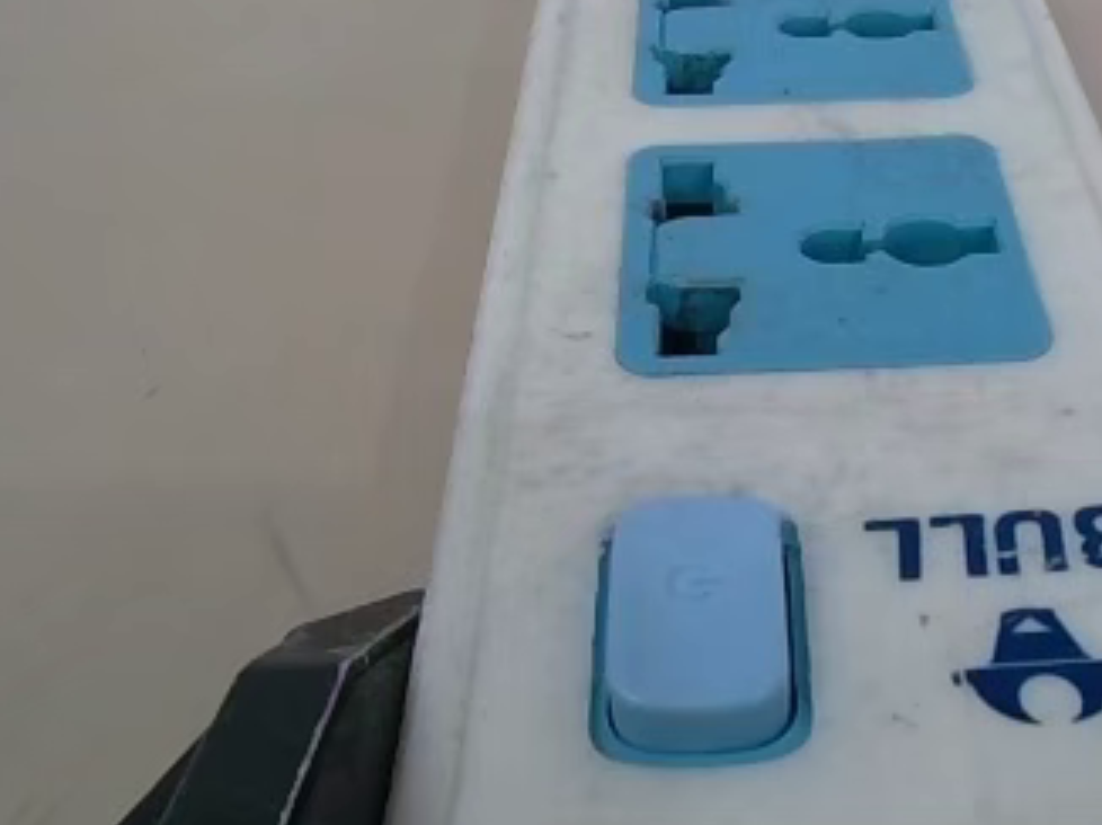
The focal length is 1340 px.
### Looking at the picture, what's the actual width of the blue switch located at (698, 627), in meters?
About 0.012 meters

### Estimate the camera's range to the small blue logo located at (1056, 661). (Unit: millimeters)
About 77 millimeters

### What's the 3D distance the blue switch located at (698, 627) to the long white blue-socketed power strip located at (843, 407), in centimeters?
About 2.4 centimeters

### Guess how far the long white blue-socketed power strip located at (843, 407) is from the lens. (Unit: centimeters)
About 9.3 centimeters

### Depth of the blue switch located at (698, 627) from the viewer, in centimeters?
About 7.6 centimeters

